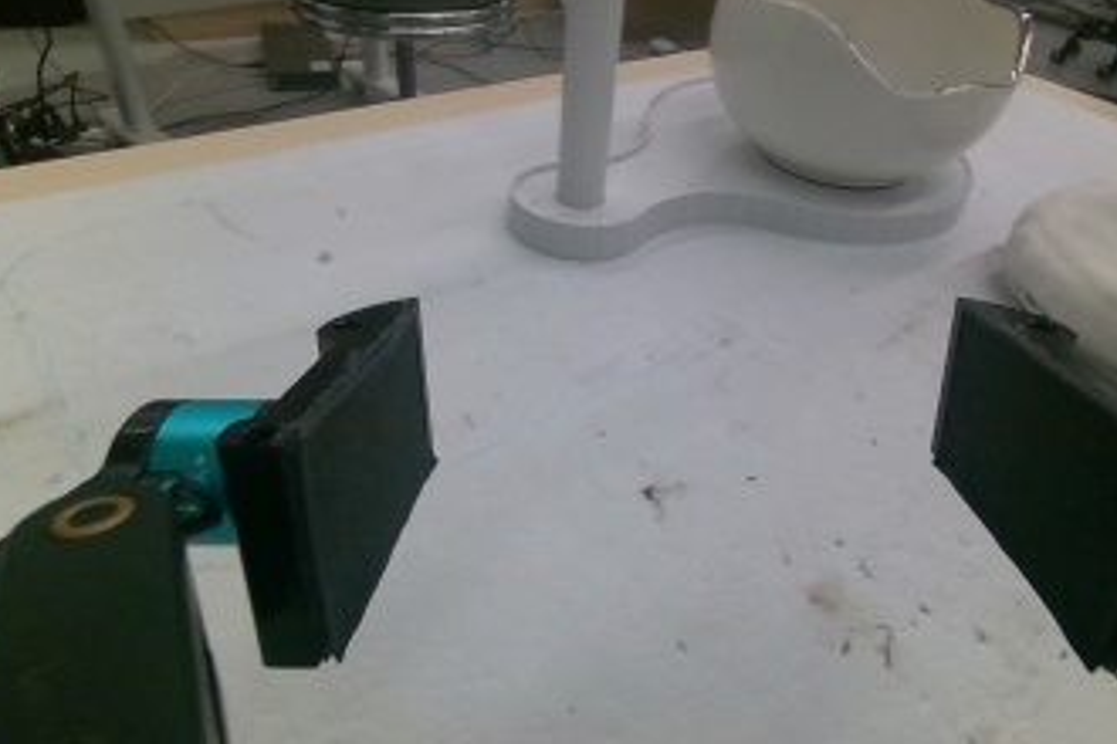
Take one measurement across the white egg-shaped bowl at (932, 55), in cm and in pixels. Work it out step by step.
True size ≈ 13.3 cm
Opposite edges: (712, 59), (1023, 59)
Size in the image = 1023 - 712 = 311 px
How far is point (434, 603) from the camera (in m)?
0.172
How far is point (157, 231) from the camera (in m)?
0.277
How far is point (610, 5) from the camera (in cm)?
25.5
